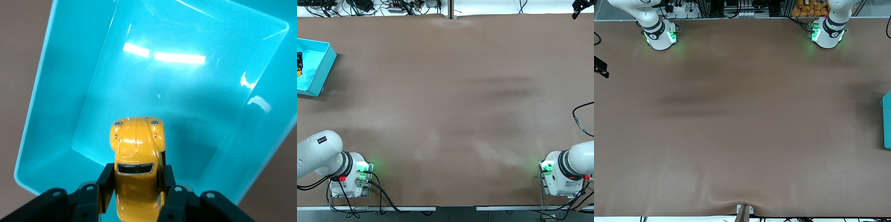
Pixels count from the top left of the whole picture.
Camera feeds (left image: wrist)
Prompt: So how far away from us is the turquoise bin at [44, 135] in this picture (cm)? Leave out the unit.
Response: 23.3

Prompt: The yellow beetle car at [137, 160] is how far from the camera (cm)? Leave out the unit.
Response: 14.3

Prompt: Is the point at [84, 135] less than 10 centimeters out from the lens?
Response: no

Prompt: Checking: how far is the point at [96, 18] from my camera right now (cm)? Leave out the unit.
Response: 22.1

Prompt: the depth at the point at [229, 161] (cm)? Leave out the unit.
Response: 22.7

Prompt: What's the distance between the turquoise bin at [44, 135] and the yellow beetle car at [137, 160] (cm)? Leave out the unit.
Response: 15.7

